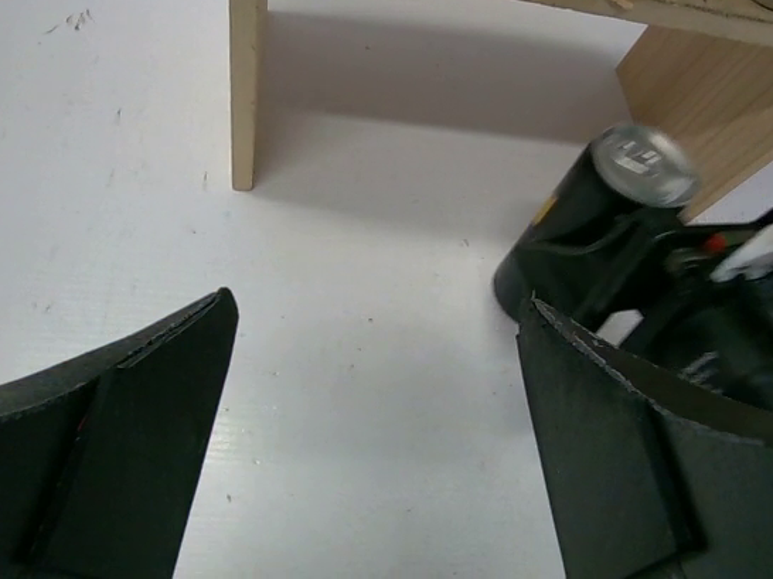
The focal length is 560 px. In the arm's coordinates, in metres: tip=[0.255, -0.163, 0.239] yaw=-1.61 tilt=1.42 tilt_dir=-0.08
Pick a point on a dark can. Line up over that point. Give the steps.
Dark can: at (630, 169)
Going straight down, the gripper lands at: (285, 453)
Error right in the image ≈ 0.136 m
Error up in the image ≈ 0.110 m
Image right, in the arm's axes = (cos(yaw), sin(yaw)) = (cos(-1.61), sin(-1.61)) = (-0.039, -0.999)
Image up, in the arm's axes = (-sin(yaw), cos(yaw)) = (0.999, -0.039)
Move = error right × image right + error up × image up = 0.136 × (-0.039, -0.999) + 0.110 × (0.999, -0.039) = (0.105, -0.140) m
Target = tip + move = (0.255, -0.163) + (0.105, -0.140) = (0.360, -0.303) m
Distance to move = √(0.105² + (-0.140)²) = 0.175 m
Lined up before the move (within 0.02 m)? 0.175 ≥ 0.02, so no
